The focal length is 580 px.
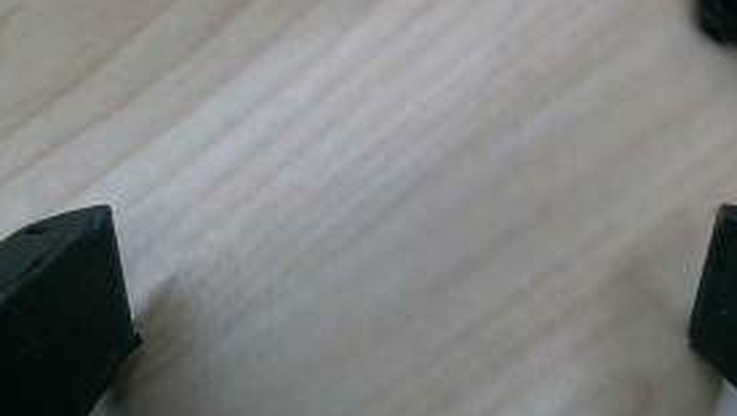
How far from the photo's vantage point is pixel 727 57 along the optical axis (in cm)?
12.0

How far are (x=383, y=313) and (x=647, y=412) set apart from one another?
45 mm

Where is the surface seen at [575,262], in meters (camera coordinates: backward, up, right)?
(-0.100, -0.010, 0.036)

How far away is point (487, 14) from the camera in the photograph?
12.4cm

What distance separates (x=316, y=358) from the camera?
0.093 m

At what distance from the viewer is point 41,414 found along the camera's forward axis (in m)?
0.064

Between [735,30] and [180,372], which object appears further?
[735,30]

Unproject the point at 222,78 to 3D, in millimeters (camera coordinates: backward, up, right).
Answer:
(-117, 25, -29)

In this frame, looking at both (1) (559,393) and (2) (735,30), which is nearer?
(1) (559,393)

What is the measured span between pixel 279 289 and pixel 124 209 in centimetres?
3.2

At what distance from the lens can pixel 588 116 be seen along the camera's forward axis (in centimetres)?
11.3

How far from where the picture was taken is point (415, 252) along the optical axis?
101 millimetres

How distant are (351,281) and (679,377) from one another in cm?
5.6

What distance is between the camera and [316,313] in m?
0.096

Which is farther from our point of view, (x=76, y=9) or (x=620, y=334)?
(x=76, y=9)

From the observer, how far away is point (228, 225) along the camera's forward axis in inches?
4.05

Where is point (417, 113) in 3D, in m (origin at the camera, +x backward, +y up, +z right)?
(-0.113, 0.018, 0.010)

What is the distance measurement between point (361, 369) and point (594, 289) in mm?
42

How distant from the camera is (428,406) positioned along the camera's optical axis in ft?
0.294

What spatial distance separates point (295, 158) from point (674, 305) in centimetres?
7.2
